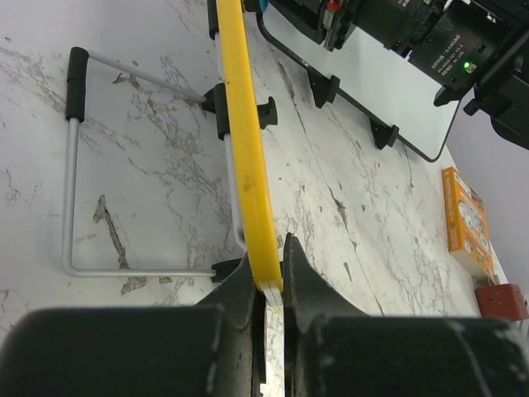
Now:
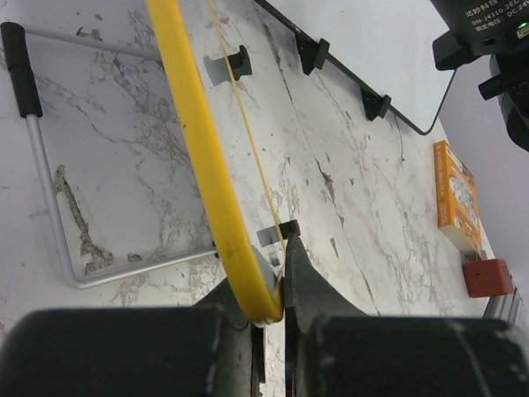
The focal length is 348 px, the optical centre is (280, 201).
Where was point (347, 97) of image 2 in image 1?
[357, 128]
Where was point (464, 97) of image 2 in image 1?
[470, 125]
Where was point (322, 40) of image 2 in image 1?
[333, 76]
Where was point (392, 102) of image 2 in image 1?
[400, 131]
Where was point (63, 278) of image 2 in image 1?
[103, 297]
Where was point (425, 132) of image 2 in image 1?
[432, 159]
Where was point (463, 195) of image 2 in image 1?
[473, 220]
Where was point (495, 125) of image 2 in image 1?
[502, 151]
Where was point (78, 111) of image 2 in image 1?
[117, 147]
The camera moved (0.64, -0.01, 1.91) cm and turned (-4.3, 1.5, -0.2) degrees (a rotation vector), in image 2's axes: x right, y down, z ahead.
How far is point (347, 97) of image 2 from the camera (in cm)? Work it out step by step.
Same point in image 1: (357, 128)
Lens distortion: small
Corrected for the turn = (357, 128) rotated by (4.3, -1.5, 0.2) degrees = (349, 101)
Parallax in y = 101 - 97 = 4 px, too small to triangulate
Estimated depth ≈ 47.1 cm
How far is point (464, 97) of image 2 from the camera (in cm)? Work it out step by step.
Same point in image 1: (470, 125)
Lens distortion: small
Corrected for the turn = (470, 125) rotated by (4.3, -1.5, 0.2) degrees = (462, 99)
Parallax in x = 462 - 464 = -2 px, too small to triangulate
Estimated depth ≈ 75.7 cm
